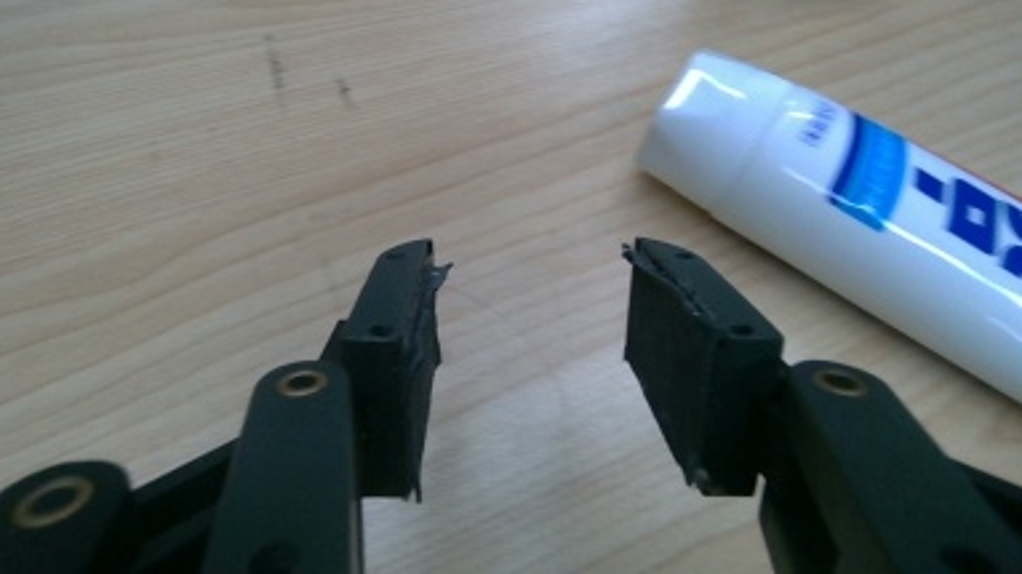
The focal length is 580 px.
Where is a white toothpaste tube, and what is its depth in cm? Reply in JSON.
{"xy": [897, 230], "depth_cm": 13.2}
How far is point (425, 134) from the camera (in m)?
0.187
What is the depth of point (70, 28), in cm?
21.7
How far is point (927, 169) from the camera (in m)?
0.135
